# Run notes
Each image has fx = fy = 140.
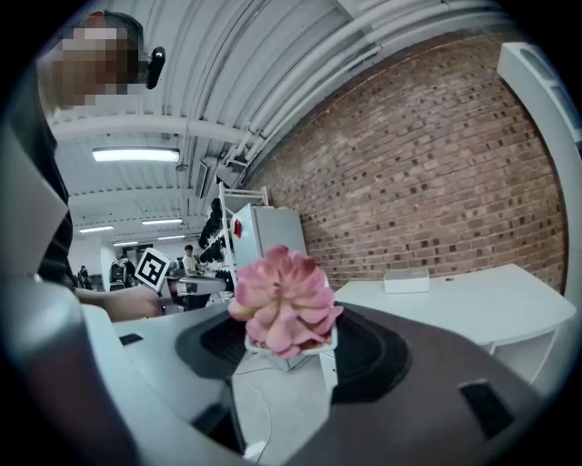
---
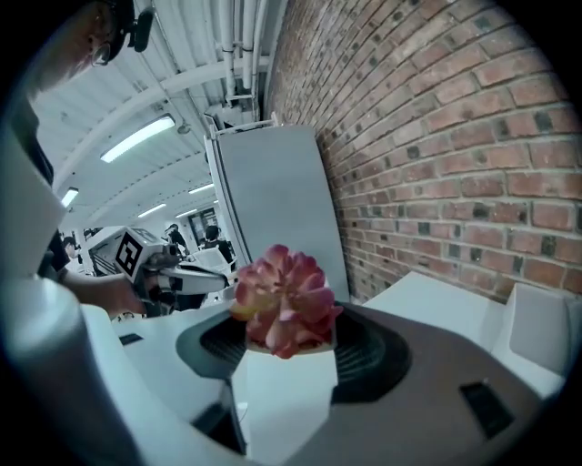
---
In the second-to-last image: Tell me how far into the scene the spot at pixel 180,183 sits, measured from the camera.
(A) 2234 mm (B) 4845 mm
A
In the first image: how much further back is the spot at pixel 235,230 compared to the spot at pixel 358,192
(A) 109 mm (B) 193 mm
B
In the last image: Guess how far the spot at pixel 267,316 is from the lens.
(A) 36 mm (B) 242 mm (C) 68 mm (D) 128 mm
C
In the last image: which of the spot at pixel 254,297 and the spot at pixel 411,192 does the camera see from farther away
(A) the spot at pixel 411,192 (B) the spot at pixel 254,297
A
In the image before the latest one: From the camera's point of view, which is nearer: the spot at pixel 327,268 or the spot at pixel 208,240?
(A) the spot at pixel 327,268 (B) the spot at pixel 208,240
A
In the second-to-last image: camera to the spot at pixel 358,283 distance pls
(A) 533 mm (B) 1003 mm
B
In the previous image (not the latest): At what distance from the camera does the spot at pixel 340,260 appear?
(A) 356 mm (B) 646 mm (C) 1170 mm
C
